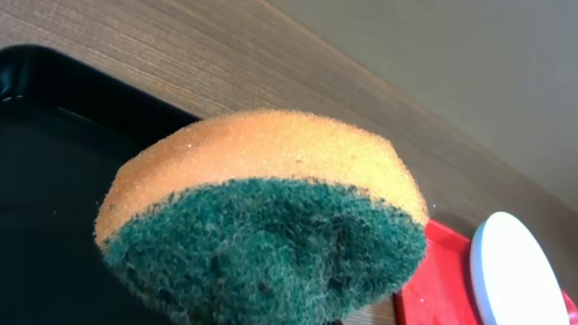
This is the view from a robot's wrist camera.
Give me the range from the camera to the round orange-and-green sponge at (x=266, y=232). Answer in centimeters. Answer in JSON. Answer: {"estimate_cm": 6.9}
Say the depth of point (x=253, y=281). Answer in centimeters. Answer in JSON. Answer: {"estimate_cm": 7.0}
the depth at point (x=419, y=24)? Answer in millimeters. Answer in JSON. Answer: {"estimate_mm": 482}
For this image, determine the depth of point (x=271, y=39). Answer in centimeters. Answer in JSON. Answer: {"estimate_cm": 42.0}
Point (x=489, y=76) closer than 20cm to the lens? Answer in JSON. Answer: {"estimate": false}
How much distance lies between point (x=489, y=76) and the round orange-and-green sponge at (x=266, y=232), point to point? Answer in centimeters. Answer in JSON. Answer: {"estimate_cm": 57.5}
